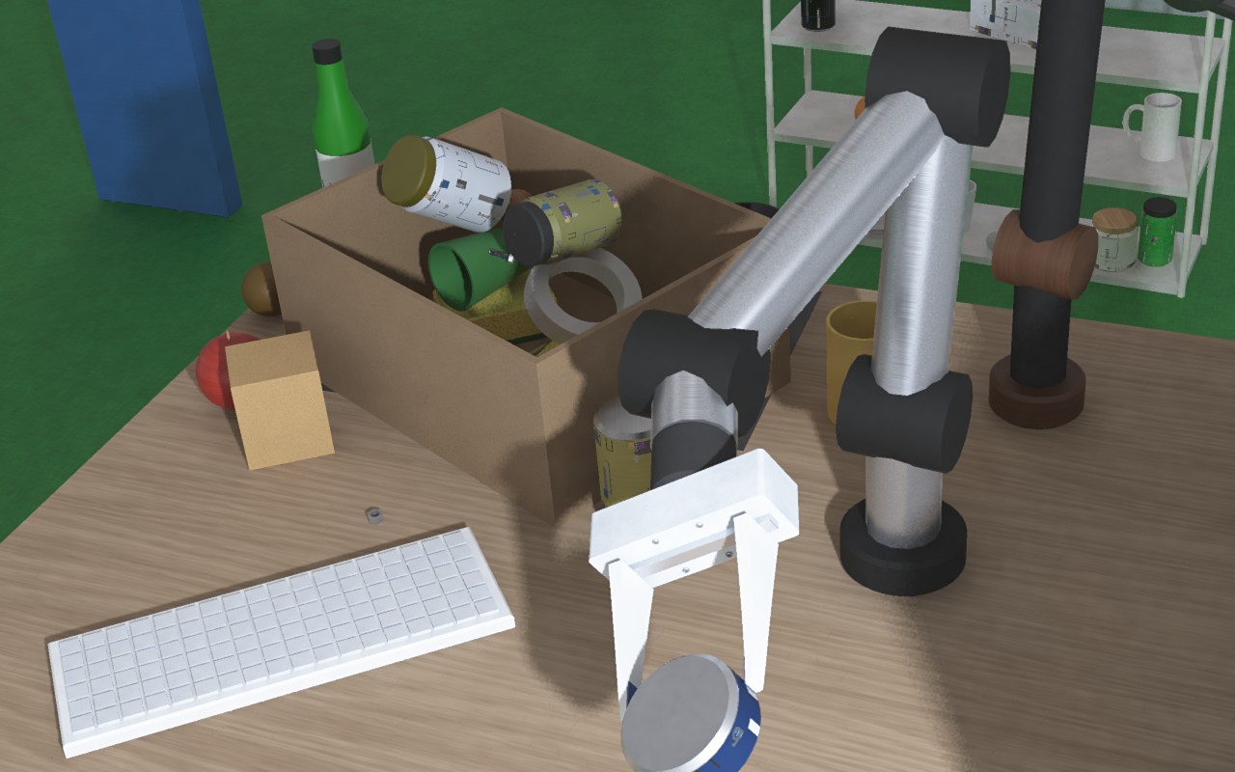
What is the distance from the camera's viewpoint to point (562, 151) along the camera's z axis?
1851mm

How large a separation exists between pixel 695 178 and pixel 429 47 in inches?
41.24

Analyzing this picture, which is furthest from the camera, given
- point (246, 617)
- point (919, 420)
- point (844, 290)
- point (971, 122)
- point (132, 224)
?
point (132, 224)

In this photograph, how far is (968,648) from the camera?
1.423 meters

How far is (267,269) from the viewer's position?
189.5 cm

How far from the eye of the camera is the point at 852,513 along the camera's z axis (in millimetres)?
1518

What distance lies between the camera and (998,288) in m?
3.516

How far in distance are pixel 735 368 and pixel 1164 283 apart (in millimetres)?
2384

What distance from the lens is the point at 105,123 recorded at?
13.070 feet

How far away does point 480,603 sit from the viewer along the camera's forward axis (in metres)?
1.486

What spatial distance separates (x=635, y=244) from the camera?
1.828m

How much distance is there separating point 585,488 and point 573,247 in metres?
0.248

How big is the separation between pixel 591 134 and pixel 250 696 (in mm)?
2909

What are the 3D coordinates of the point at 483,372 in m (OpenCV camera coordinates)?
(-0.114, -0.012, 1.563)

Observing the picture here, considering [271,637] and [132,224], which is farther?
[132,224]

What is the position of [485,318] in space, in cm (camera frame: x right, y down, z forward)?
(-13.0, -6.6, 181.0)

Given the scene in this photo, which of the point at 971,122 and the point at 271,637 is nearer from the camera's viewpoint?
the point at 971,122
